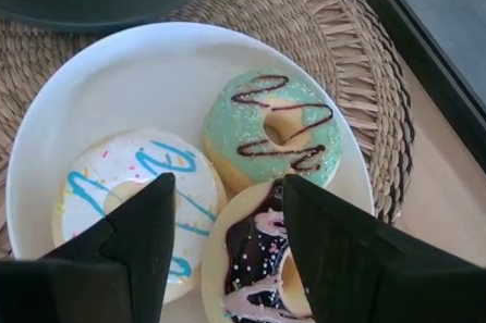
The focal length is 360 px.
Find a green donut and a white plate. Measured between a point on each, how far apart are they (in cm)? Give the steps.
Green donut: at (267, 97), depth ≈ 20.3 cm
White plate: at (144, 79), depth ≈ 21.6 cm
Offset in the image plane ≈ 7.3 cm
Depth offset = 21.6 − 20.3 = 1.3 cm
Distance = √(offset in the image plane² + depth offset²) = √(7.3² + 1.3²) = 7.4 cm
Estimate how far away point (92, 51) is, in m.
0.195
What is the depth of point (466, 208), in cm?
25.7
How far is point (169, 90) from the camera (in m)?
0.219
